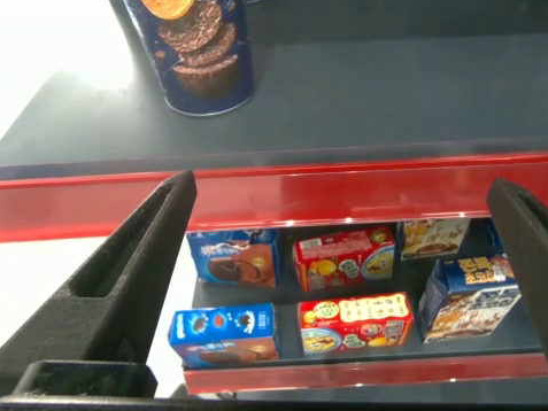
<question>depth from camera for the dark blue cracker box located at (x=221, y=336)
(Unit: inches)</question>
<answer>18.5 inches</answer>
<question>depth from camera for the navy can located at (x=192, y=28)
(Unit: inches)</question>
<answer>8.3 inches</answer>
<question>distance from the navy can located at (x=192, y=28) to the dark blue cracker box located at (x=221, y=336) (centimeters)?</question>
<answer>37.2 centimeters</answer>
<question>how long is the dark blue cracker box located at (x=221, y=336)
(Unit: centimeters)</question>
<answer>13.3 centimeters</answer>
